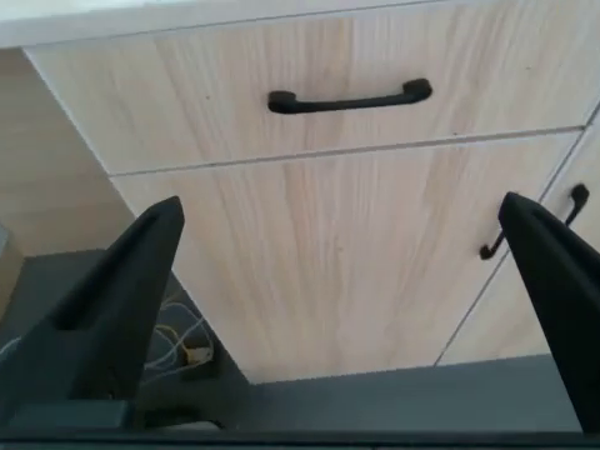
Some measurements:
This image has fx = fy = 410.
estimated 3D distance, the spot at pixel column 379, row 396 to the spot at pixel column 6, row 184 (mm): 1134
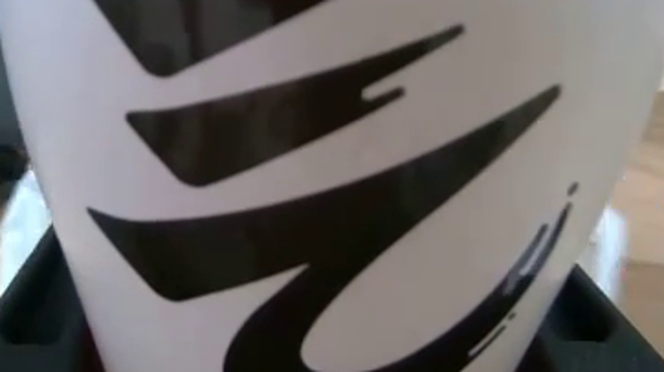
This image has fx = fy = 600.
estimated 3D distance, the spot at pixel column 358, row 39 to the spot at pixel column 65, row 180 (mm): 35
